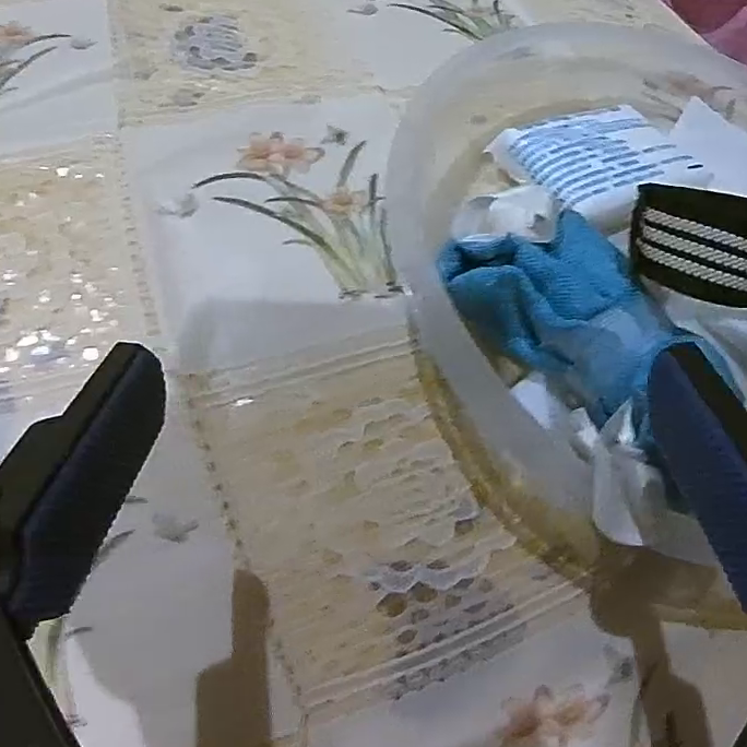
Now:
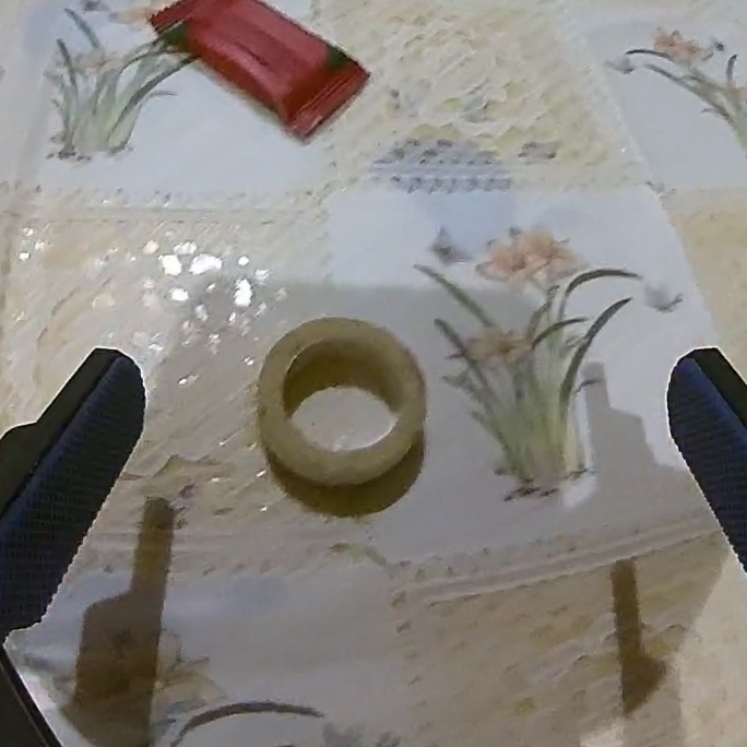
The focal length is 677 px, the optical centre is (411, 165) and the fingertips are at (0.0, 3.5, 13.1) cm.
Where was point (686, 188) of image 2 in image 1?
[227, 367]
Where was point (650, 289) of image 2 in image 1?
[159, 516]
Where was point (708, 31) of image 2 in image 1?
[328, 118]
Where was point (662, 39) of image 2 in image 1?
[252, 151]
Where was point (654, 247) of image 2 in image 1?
[166, 461]
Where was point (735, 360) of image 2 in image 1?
[272, 589]
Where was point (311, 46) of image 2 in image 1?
out of view
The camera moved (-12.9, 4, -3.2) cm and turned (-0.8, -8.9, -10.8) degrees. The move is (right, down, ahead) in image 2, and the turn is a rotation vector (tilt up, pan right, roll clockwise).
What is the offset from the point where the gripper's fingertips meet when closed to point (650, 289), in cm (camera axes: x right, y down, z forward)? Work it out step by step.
Match in image 1: (159, 516)
Lens distortion: too large to triangulate
Estimated depth ≈ 19.1 cm
Right of the camera ≈ 7.1 cm
Down from the camera ≈ 3.7 cm
Offset = (right, down, depth) - fingertips = (7.1, 3.7, 19.1) - (0.0, 3.5, 13.1) = (7.1, 0.2, 6.0) cm
Between the fingers? no
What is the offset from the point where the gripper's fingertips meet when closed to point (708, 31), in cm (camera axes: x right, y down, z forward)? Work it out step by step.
Match in image 1: (328, 118)
Lens distortion: too large to triangulate
Estimated depth ≈ 29.6 cm
Right of the camera ≈ 14.2 cm
Down from the camera ≈ -6.4 cm
Offset = (right, down, depth) - fingertips = (14.2, -6.4, 29.6) - (0.0, 3.5, 13.1) = (14.2, -9.9, 16.5) cm
Between the fingers? no
